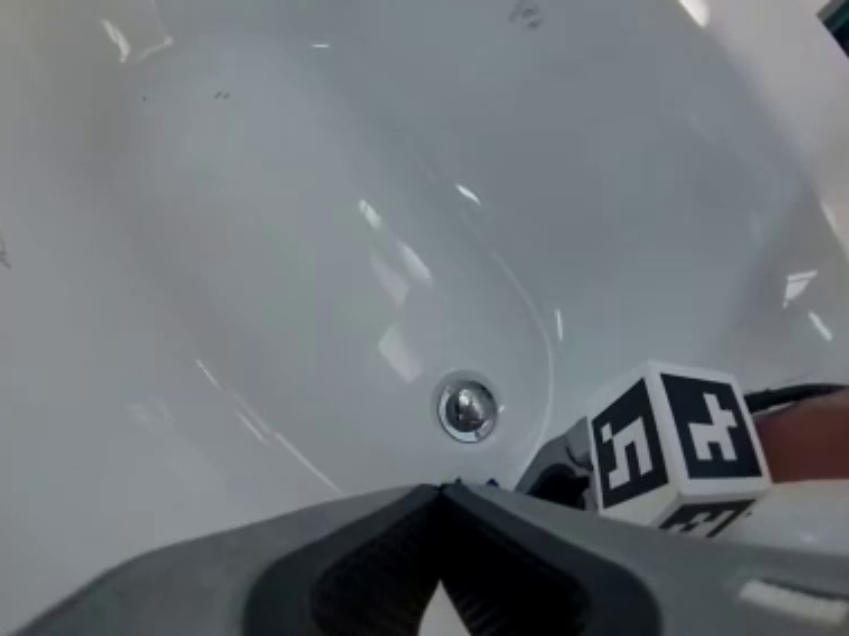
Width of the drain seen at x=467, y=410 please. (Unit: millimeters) 69 millimeters
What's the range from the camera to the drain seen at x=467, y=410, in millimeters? 369 millimeters
